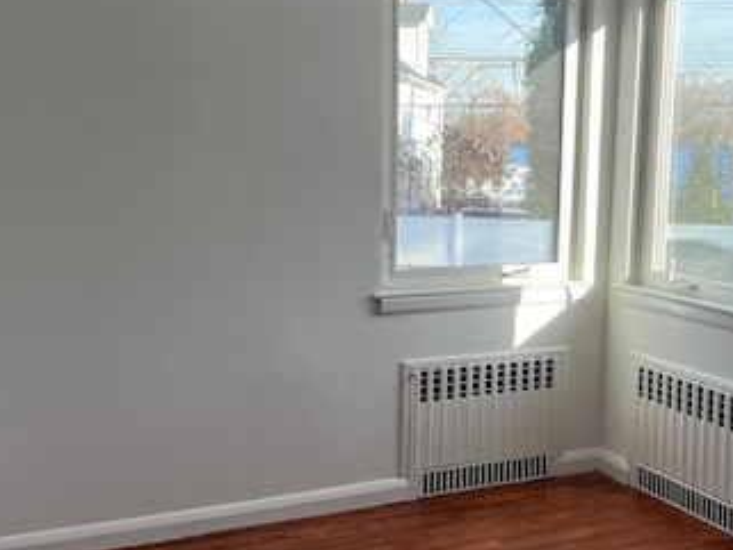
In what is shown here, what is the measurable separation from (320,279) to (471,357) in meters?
0.67

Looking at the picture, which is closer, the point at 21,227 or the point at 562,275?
the point at 21,227

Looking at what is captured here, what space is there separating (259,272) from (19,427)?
880 millimetres

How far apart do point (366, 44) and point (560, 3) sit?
2.83ft

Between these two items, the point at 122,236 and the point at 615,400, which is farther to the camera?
the point at 615,400

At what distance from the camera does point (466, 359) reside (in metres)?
3.81

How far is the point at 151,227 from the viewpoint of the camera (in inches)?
131

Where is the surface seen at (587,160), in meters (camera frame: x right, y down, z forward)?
(0.87, -0.45, 3.92)

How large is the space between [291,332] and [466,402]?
752mm

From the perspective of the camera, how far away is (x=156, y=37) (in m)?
3.24

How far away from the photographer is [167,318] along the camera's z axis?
339 cm

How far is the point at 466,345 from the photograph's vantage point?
12.5 feet

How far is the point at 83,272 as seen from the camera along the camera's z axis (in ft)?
10.7

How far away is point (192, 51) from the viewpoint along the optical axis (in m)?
3.28

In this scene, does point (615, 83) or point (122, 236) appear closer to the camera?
point (122, 236)

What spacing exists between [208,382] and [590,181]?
1642 mm

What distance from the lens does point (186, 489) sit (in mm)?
3503

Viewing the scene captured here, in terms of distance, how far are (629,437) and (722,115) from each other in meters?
1.30

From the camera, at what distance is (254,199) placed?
11.2 feet

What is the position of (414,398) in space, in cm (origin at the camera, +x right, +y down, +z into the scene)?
(18, 45, 375)

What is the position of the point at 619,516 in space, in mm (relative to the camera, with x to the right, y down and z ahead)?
(919, 878, 3632)
